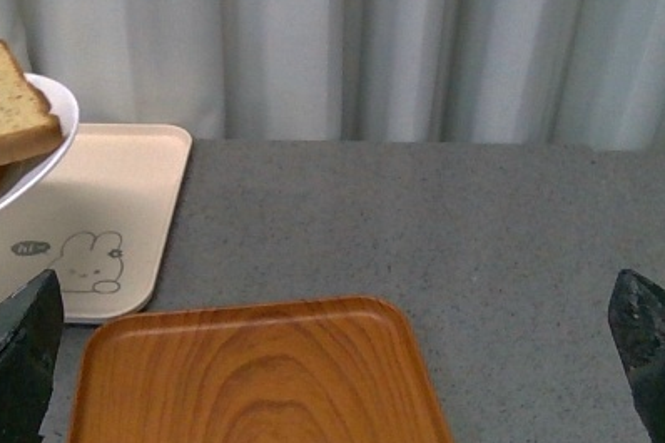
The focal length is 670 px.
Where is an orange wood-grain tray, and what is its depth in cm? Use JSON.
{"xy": [279, 417], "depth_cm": 39.9}
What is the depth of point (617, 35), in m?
0.65
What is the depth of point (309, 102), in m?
0.67
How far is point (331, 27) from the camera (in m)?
0.63
